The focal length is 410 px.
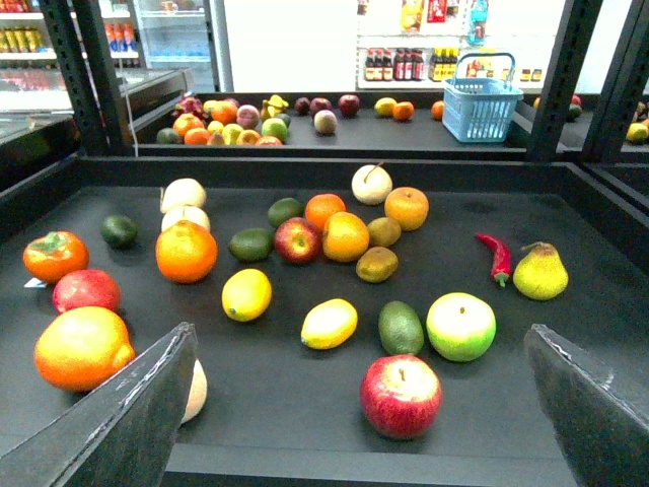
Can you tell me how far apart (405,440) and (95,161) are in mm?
983

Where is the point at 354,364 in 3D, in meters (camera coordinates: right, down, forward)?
(0.039, 0.150, 0.522)

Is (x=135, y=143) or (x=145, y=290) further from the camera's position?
(x=135, y=143)

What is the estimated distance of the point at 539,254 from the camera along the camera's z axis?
64.1 centimetres

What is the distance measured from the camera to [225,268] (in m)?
0.71

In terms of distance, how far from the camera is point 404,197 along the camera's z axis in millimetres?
816

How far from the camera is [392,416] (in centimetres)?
39.9

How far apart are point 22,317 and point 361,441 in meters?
0.54

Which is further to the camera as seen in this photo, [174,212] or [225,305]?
[174,212]

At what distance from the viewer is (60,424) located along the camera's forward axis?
67 millimetres

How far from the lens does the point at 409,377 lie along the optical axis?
16.41 inches

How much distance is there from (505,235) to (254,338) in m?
0.55

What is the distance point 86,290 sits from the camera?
0.56 metres

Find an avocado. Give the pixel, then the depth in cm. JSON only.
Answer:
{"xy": [400, 328], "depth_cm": 52.4}

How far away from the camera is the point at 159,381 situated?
0.08m

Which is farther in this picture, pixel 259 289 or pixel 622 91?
pixel 622 91

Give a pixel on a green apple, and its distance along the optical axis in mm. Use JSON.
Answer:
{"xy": [459, 326], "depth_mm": 506}

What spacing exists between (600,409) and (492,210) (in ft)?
2.92

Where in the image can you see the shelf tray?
(580, 341)

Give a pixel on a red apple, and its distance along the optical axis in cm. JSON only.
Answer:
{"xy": [400, 394], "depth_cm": 40.4}

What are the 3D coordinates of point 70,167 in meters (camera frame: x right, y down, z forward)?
(-0.631, -0.200, 0.995)
